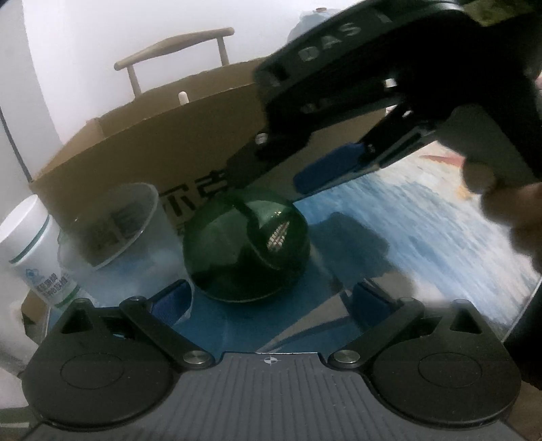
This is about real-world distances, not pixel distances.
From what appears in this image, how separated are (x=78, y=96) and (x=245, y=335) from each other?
5.184ft

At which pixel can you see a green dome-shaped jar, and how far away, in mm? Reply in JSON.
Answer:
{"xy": [246, 249], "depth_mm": 126}

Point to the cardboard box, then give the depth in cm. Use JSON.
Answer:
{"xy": [163, 153], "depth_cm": 16.1}

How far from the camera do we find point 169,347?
0.064 m

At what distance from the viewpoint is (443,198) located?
0.698 feet

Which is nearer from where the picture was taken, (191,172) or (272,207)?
(272,207)

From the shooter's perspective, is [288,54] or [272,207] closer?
[288,54]

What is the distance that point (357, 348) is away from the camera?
0.065 metres

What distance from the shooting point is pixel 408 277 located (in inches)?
6.37

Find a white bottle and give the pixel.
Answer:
(34, 251)

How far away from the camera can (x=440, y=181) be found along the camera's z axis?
232mm

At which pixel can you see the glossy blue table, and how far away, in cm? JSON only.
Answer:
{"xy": [423, 244], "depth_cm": 17.9}

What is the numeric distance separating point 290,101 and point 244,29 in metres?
1.675

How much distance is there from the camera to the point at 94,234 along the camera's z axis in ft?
0.513

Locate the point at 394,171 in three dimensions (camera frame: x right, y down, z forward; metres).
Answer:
(0.135, -0.060, 0.256)

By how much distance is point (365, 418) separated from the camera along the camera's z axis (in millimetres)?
39

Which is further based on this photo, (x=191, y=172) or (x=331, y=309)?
(x=191, y=172)

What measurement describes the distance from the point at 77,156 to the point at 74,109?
1336mm

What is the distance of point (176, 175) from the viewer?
176 mm

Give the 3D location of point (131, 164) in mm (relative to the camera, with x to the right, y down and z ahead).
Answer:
(-99, -43, 154)

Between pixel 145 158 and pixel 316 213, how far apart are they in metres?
0.148

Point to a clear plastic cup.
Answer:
(115, 227)
